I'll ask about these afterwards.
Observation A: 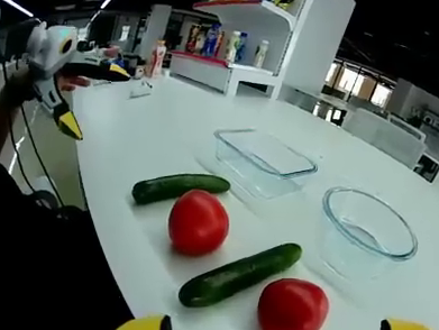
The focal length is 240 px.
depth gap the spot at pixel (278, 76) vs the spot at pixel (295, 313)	113.4 cm
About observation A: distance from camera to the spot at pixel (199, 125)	68.2 cm
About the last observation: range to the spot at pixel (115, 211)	31.4 cm
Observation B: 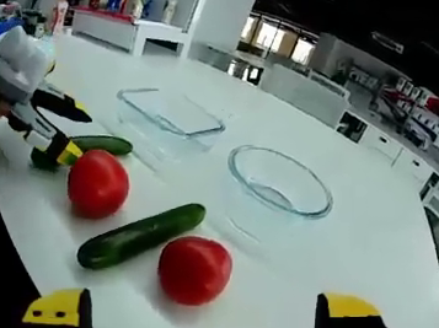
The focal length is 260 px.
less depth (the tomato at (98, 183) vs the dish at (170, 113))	the tomato
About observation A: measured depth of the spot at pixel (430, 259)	30.1 cm
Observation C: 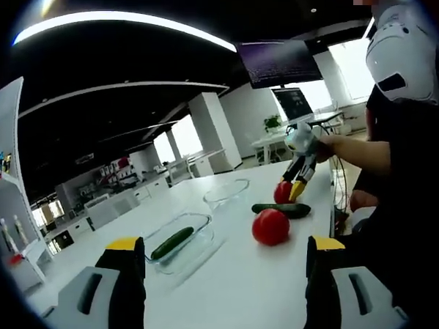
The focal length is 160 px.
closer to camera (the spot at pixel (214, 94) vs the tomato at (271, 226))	the tomato at (271, 226)
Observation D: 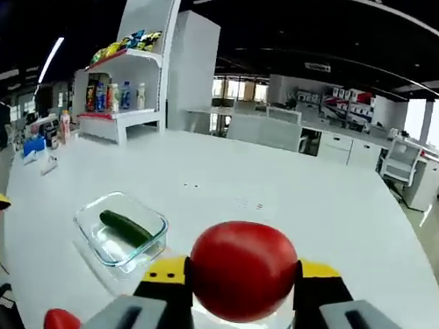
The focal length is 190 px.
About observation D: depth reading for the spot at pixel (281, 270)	7.7 cm
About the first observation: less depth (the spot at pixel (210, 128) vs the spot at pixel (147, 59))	the spot at pixel (210, 128)
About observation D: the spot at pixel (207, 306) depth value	8.2 cm
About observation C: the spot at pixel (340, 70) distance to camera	260.2 cm
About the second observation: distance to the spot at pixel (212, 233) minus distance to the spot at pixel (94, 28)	-84.8 cm
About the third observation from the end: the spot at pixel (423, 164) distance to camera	182.4 cm
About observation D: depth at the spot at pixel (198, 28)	255.2 cm
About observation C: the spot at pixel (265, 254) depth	24.5 cm
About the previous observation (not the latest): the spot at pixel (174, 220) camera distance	42.0 cm
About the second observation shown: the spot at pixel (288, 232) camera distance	36.7 cm
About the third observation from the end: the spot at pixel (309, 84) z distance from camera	119.0 cm
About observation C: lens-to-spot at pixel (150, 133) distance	568.1 cm
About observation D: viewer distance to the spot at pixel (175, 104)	273.7 cm
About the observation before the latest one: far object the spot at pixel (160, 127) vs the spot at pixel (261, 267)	the spot at pixel (160, 127)
